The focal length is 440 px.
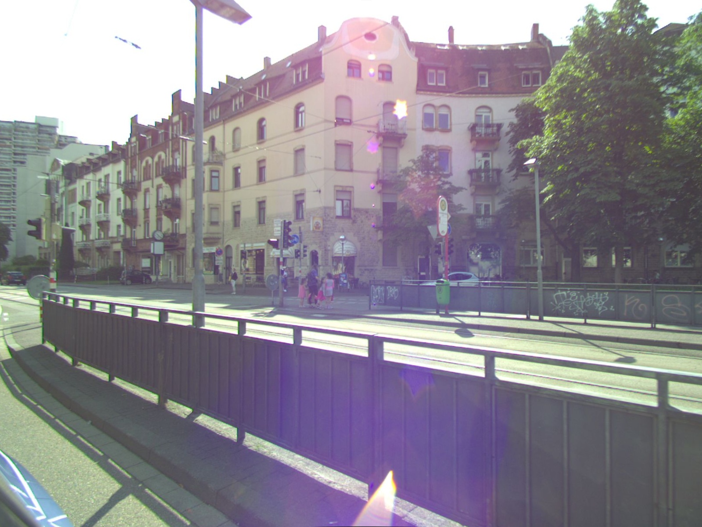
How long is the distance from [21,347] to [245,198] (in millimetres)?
31437

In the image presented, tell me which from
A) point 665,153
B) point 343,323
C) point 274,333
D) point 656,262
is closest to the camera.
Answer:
point 274,333

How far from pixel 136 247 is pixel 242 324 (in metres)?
49.2

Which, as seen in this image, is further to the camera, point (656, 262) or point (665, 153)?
point (656, 262)

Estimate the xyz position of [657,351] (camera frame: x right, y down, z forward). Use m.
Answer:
(5.50, 1.53, 7.64)

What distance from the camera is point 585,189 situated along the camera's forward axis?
66.3 ft

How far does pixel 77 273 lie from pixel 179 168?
87.0 feet

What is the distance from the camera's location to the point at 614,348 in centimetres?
791

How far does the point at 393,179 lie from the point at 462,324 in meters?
24.1

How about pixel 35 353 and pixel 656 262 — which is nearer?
pixel 35 353

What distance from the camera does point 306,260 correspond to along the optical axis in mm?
33181

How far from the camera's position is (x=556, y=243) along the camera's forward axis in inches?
1212

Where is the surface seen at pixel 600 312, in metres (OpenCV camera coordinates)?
(6.03, 1.16, 10.33)

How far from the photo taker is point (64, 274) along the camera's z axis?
57802 millimetres

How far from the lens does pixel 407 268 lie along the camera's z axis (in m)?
33.4

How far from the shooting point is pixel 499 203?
29429mm

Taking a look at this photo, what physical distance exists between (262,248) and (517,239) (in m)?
20.7

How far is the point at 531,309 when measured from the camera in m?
11.5

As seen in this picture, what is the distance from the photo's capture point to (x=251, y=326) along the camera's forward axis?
1164cm

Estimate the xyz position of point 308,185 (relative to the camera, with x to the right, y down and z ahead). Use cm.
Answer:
(-317, -568, 3321)

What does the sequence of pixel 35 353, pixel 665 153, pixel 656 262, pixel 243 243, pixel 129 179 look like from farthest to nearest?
pixel 129 179 → pixel 243 243 → pixel 656 262 → pixel 665 153 → pixel 35 353

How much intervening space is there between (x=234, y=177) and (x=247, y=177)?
2.57 m

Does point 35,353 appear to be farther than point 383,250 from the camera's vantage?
No
